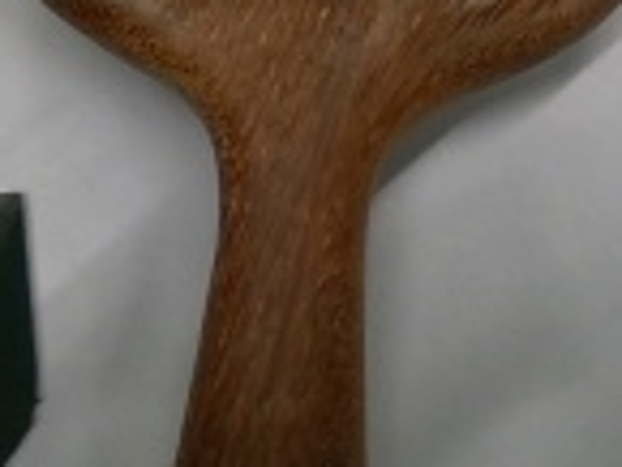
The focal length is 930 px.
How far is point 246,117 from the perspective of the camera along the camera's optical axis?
10.7cm

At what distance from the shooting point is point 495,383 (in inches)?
4.66

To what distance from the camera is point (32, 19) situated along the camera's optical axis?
4.88 inches

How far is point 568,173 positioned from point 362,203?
0.101 feet

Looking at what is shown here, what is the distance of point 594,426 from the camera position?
0.386 ft

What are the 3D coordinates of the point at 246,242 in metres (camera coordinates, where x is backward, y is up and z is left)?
(-0.106, -0.001, 0.007)

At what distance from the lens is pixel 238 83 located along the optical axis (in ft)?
0.351

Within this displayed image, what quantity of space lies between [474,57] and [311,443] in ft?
0.158

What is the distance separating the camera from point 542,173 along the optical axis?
0.122 meters

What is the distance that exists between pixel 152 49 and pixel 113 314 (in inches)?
1.37

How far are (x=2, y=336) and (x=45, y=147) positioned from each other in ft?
0.144

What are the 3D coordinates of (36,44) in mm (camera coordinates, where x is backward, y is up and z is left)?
(-124, 26, 37)

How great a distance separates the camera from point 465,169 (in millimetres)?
122

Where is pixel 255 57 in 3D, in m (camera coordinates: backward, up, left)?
(-0.107, 0.020, 0.007)

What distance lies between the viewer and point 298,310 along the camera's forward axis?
0.104 meters

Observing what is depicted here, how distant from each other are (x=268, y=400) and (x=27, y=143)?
4.9cm

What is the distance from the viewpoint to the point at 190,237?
12.0 cm
